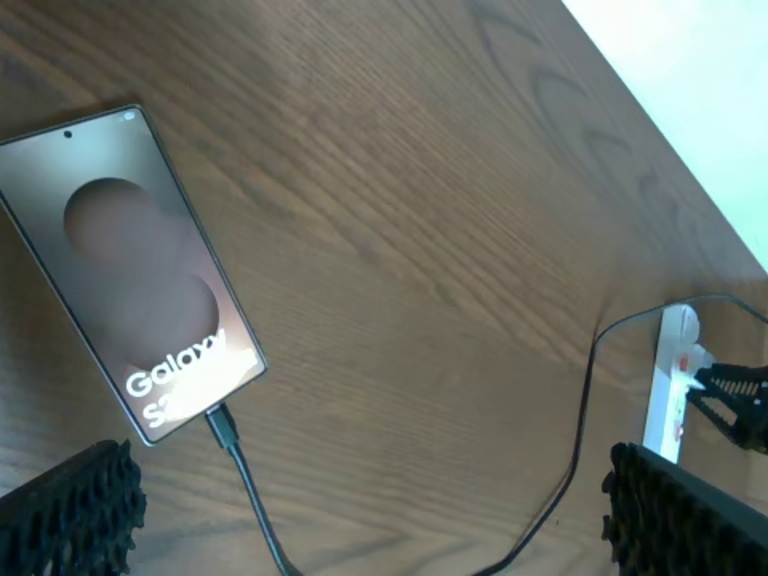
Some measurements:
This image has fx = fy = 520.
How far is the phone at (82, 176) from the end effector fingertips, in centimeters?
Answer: 22.7 centimeters
